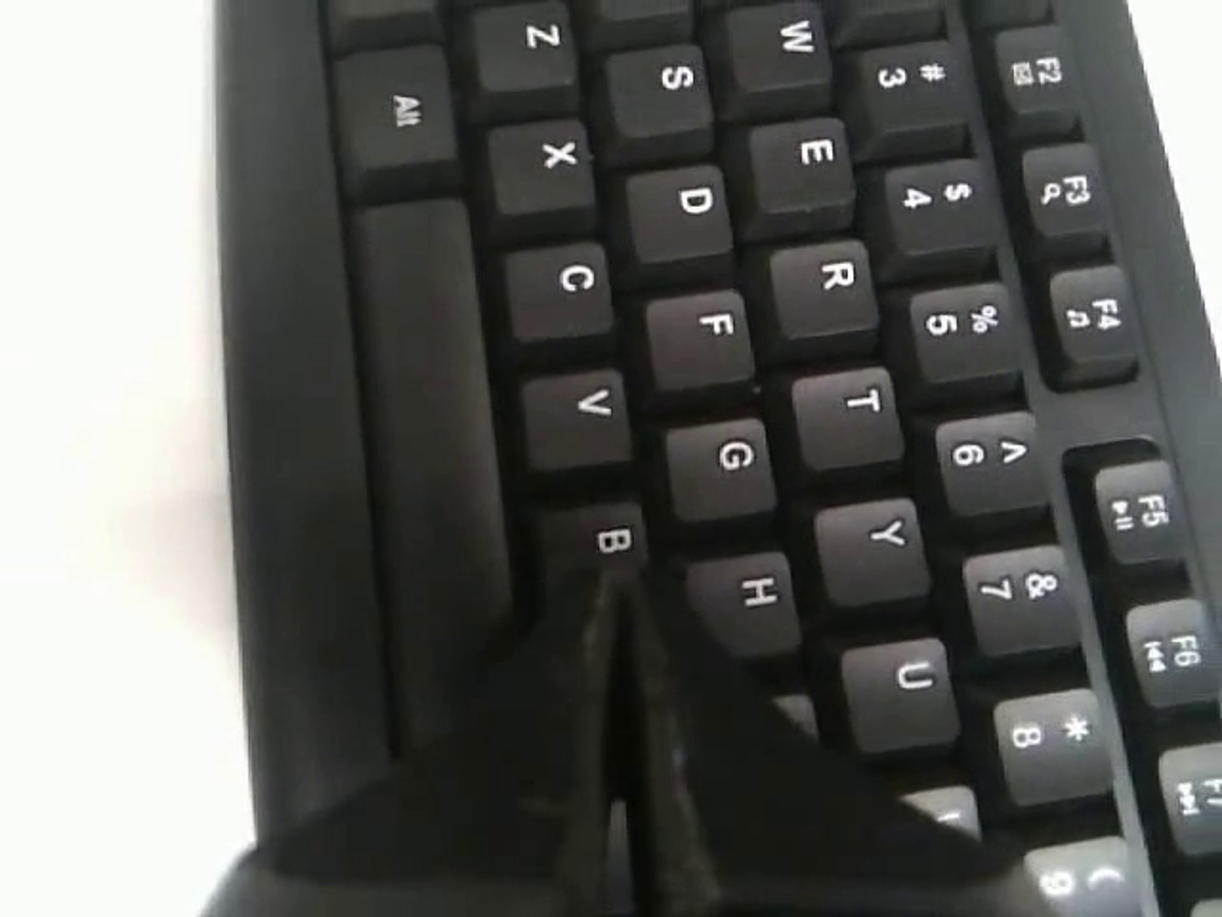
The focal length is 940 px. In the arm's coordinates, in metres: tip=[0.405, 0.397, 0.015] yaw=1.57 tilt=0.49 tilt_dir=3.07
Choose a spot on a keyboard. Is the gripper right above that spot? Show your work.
Keyboard: at (791, 306)
Spot straight below the gripper: (617, 678)
Error right in the image ≈ 0.024 m
Error up in the image ≈ 0.053 m
Image right, in the arm's axes = (cos(yaw), sin(yaw)) = (cos(1.57), sin(1.57)) = (0.001, 1.000)
Image up, in the arm's axes = (-sin(yaw), cos(yaw)) = (-1.000, 0.001)
Move = error right * image right + error up * image up = 0.024 * (0.001, 1.000) + 0.053 * (-1.000, 0.001) = (-0.053, 0.024) m
New position = tip + move = (0.405, 0.397) + (-0.053, 0.024) = (0.352, 0.421) m
Distance to move = sqrt((-0.053)^2 + 0.024^2) = 0.058 m
Lined up (within 0.02 m)? 0.058 >= 0.02, so no
